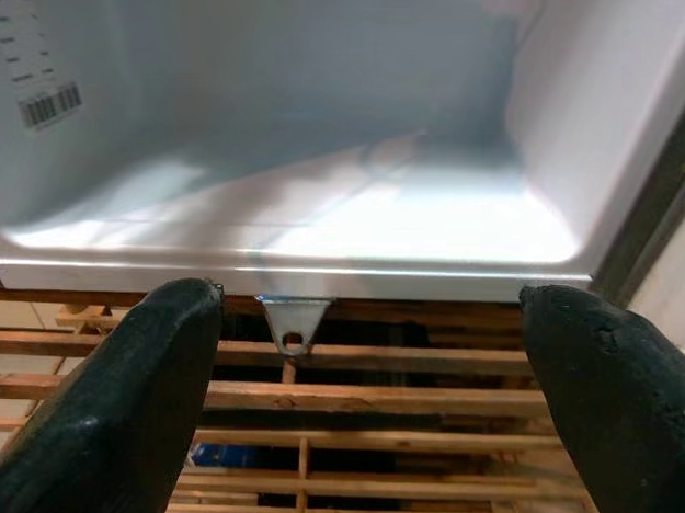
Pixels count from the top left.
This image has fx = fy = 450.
delta depth the surface at (x=307, y=479) vs the surface at (x=593, y=76), in mm?
Answer: 145 mm
Is it the surface at (x=454, y=138) or the surface at (x=193, y=395) that's farther from the camera?
Answer: the surface at (x=454, y=138)
Guess how far the wooden slat pallet at (x=318, y=443) is from the lens. Use mm.
Answer: 418 mm
Camera-to-surface at (x=38, y=239) range, in mm?
Answer: 266 mm
